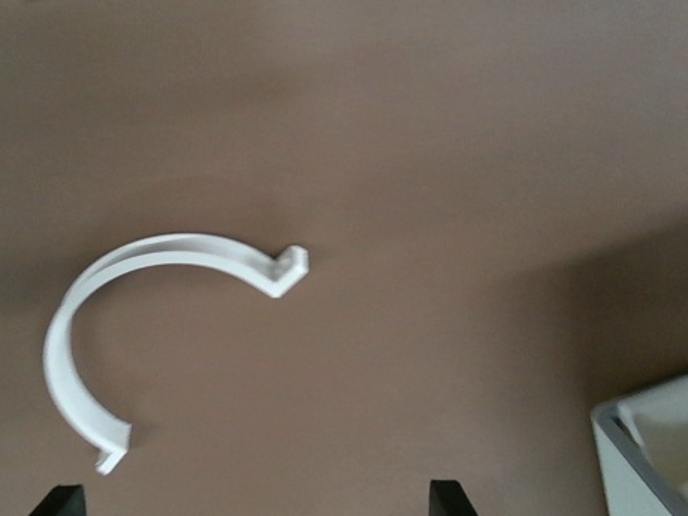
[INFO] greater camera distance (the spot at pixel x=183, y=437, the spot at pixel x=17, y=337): the spot at pixel x=183, y=437
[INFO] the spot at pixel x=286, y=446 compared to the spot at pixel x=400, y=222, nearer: the spot at pixel x=400, y=222
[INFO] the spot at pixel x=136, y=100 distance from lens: 289 mm
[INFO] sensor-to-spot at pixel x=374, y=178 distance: 334 mm
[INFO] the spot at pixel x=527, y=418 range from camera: 444 mm
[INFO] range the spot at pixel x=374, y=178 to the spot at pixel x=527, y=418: 233 mm
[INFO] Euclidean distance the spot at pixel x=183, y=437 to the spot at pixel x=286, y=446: 74 mm
